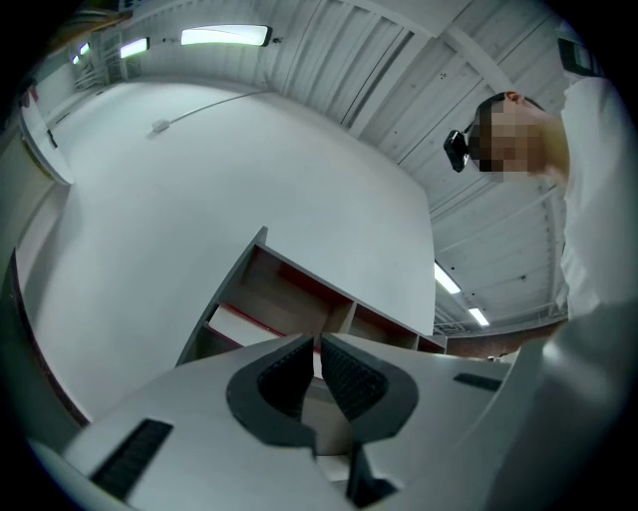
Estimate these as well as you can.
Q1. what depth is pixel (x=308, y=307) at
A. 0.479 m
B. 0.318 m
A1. A. 0.479 m

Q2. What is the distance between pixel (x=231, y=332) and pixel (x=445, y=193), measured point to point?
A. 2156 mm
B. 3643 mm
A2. A. 2156 mm

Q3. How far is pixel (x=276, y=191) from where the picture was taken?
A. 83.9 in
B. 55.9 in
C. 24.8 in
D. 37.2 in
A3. C. 24.8 in

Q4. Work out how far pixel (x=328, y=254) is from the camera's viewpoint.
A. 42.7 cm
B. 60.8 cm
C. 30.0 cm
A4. B. 60.8 cm

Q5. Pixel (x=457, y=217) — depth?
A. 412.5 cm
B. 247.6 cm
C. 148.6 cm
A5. C. 148.6 cm

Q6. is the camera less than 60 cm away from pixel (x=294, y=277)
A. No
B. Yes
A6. B. Yes

